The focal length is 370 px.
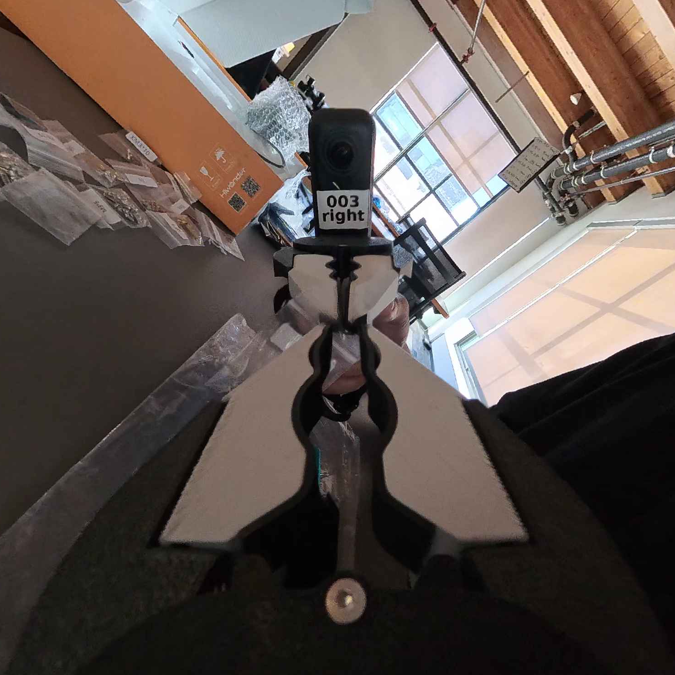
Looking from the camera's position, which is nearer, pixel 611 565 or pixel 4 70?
pixel 611 565

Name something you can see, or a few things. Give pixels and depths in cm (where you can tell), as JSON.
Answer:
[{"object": "brown table", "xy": [32, 304], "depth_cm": 19.6}, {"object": "clear plastic bag", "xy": [179, 395]}, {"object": "dark sleeve", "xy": [648, 470], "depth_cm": 25.1}, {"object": "orange box", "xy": [127, 82], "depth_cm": 39.2}]

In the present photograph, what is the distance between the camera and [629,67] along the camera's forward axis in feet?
12.065

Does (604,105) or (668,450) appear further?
(604,105)

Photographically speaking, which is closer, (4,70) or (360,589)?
(360,589)

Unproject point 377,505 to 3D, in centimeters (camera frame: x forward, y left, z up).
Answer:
(7.9, -0.9, -3.8)

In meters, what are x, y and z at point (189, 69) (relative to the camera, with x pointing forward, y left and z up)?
(0.518, 0.191, 0.347)

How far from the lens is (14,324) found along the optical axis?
183 millimetres

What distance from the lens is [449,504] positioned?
6.6 cm

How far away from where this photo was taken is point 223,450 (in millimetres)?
80

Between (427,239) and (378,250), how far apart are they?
211.1 centimetres

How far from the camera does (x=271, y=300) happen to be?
1.399 ft

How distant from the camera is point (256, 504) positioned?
0.067 m

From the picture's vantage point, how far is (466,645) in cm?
4.4

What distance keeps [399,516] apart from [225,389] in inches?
8.62

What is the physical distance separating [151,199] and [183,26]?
1.491ft

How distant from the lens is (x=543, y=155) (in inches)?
94.95
